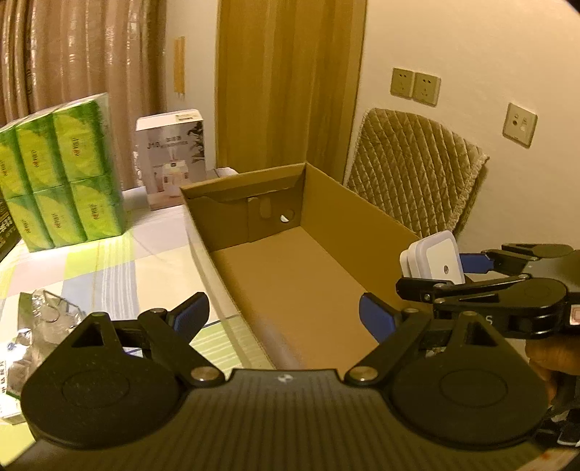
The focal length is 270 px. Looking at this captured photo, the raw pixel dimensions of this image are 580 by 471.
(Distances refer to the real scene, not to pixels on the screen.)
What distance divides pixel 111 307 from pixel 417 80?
0.895m

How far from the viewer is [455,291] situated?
14.5 cm

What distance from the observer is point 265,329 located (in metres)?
0.330

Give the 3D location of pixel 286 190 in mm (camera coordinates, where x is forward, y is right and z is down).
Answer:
(443, 1, -69)

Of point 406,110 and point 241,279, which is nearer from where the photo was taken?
point 241,279

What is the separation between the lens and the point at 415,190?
69.4 cm

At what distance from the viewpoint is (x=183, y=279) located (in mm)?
386

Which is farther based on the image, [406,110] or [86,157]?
[406,110]

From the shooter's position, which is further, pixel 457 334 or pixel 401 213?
pixel 401 213

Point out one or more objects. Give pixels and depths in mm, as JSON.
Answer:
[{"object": "white product box", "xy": [172, 156], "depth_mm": 485}, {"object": "open cardboard box", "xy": [348, 203], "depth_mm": 373}, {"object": "quilted chair", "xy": [417, 167], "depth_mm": 674}, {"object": "green tissue pack", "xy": [62, 174], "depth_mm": 339}]

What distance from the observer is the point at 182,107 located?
35.27 inches

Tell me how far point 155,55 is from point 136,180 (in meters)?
0.686

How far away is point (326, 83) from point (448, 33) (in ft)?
1.374

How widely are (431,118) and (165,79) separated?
119.0cm

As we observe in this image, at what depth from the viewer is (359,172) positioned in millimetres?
856

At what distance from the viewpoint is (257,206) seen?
1.412 ft

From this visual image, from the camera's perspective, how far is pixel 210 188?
373mm

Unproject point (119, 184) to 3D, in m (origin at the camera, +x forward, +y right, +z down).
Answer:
(0.444, -0.318, -0.090)
